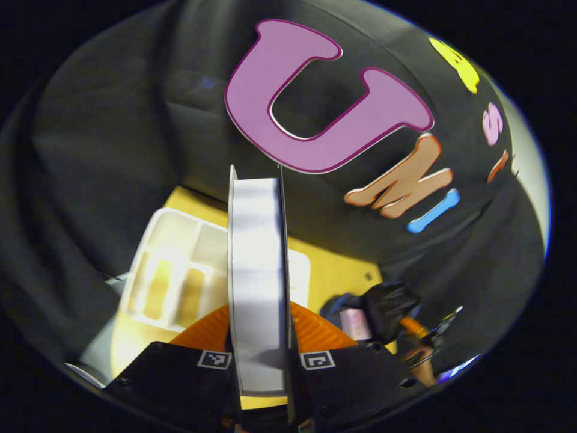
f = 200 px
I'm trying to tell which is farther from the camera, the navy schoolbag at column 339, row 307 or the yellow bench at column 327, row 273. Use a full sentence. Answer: Looking at the navy schoolbag at column 339, row 307 and the yellow bench at column 327, row 273, the one further back is the yellow bench.
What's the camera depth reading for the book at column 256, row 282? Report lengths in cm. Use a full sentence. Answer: The image puts the book at column 256, row 282 at a depth of 10.3 cm.
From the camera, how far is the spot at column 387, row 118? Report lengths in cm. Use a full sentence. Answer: The image puts the spot at column 387, row 118 at a depth of 22.1 cm.
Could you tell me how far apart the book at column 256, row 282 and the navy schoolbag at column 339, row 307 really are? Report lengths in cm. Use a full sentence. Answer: distance from the book at column 256, row 282 to the navy schoolbag at column 339, row 307 is roughly 62.0 cm
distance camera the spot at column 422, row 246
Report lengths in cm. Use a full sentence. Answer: Relative to the camera, the spot at column 422, row 246 sits at a depth of 85.8 cm.
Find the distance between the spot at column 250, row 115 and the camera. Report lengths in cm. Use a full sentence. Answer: Along the camera's viewing axis, the spot at column 250, row 115 is 28.2 cm out.
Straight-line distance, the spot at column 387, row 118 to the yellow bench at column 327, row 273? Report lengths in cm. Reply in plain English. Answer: Straight-line distance, the spot at column 387, row 118 to the yellow bench at column 327, row 273: 68.8 cm.
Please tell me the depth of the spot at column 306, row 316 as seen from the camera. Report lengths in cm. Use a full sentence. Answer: The spot at column 306, row 316 sits 11.0 cm from the camera.
